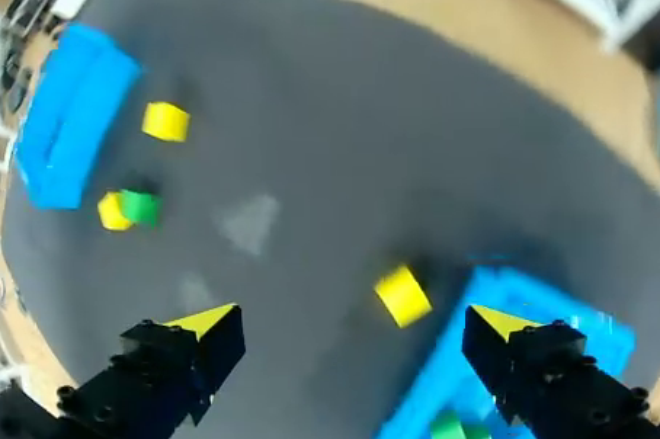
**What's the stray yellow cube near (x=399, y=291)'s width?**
Approx. 3 centimetres.

